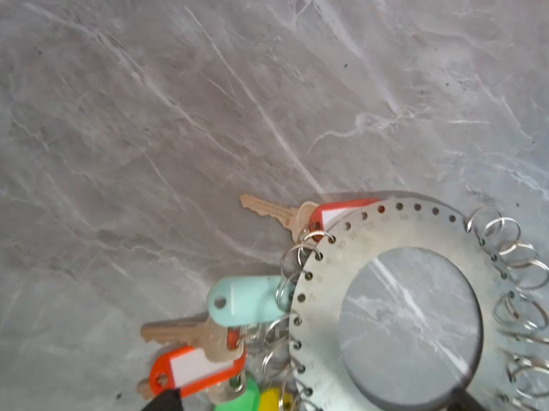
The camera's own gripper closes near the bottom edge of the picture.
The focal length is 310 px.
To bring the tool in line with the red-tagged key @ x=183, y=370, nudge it left.
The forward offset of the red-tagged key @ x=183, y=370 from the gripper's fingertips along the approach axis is 50 mm.
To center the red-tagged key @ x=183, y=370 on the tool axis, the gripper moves 65 mm left and 43 mm down.
